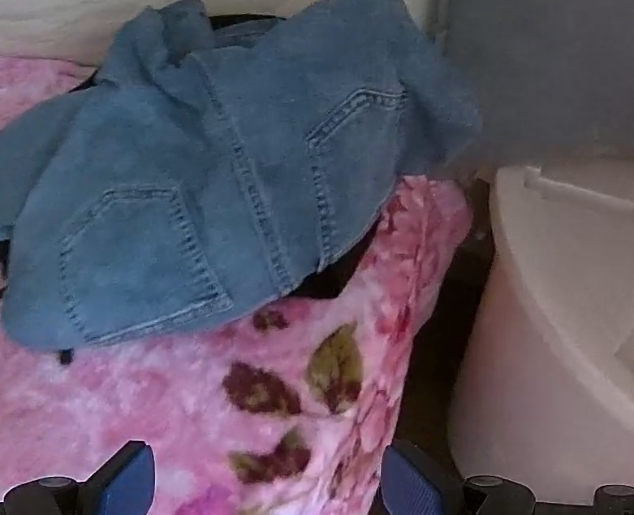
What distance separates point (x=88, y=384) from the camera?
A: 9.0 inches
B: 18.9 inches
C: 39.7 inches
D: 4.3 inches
B: 18.9 inches
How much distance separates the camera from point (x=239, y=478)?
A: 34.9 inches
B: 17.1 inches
B: 17.1 inches
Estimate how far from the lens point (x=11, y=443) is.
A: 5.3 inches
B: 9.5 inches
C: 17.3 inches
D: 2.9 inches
C: 17.3 inches
